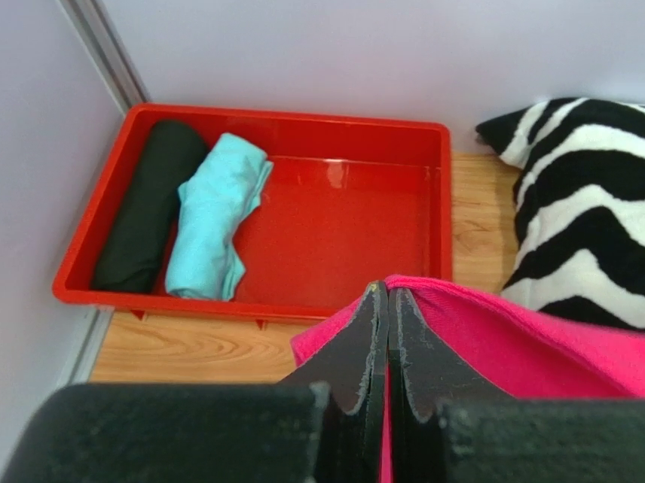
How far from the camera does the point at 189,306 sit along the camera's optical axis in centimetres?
55.9

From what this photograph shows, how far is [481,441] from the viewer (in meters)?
0.030

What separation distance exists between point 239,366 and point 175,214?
0.211 metres

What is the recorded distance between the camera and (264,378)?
0.580m

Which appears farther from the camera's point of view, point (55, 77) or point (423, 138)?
point (423, 138)

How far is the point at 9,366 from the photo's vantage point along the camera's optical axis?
21.75 inches

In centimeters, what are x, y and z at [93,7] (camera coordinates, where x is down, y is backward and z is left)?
(-27.3, -60.3, 26.3)

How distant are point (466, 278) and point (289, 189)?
0.278m

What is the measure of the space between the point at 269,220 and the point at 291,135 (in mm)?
124

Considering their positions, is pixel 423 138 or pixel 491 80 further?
pixel 423 138

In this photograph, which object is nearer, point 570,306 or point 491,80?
point 570,306

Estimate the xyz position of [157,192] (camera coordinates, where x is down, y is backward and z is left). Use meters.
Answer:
(-0.061, -0.648, 0.203)

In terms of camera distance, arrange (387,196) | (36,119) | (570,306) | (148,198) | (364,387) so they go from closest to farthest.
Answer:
(364,387)
(570,306)
(36,119)
(148,198)
(387,196)

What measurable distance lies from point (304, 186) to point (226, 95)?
0.165 m

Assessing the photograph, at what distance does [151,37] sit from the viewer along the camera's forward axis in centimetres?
63.9

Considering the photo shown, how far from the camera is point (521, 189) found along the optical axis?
0.619m

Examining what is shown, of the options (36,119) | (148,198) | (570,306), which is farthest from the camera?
(148,198)

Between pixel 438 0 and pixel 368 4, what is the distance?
7.7 centimetres

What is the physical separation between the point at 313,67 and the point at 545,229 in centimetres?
35.6

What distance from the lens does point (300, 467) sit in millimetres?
31

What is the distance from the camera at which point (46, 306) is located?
60.0 cm

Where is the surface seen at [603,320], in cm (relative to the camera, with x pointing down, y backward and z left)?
(8.4, -47.8, -29.5)

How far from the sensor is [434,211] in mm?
626
